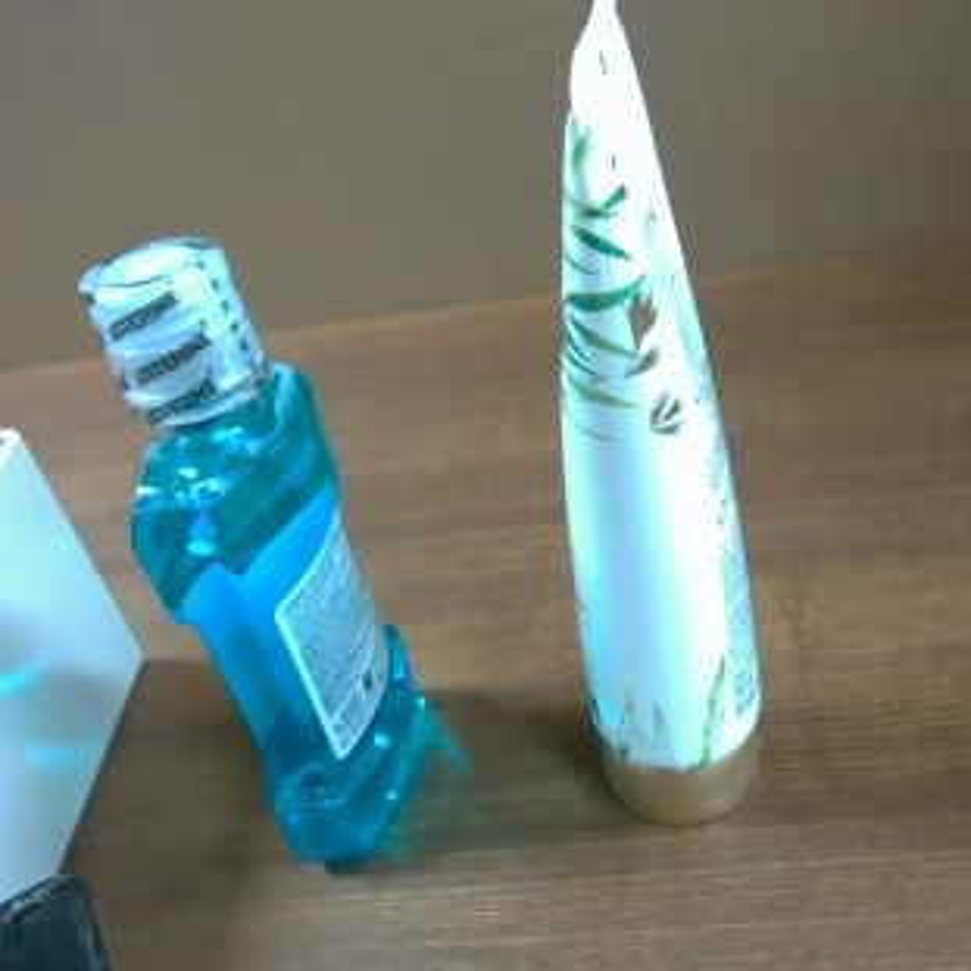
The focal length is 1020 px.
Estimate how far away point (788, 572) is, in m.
0.382
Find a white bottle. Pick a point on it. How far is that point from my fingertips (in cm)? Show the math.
Where the fingertips would meet: pixel (613, 930), depth ≈ 9.5 cm
White bottle: pixel (647, 485), depth ≈ 22.5 cm
Forward = object depth - fingertip depth = 22.5 - 9.5 = 13.0 cm
Right of the fingertips ≈ 0.7 cm
Down from the fingertips ≈ -5.1 cm
Total distance = √(forward² + right² + down²) = √(13.0² + 0.7² + (-5.1)²) = 14.0 cm
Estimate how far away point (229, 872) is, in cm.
30.6
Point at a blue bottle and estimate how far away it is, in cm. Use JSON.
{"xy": [238, 532], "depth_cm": 23.5}
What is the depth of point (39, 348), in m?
0.615
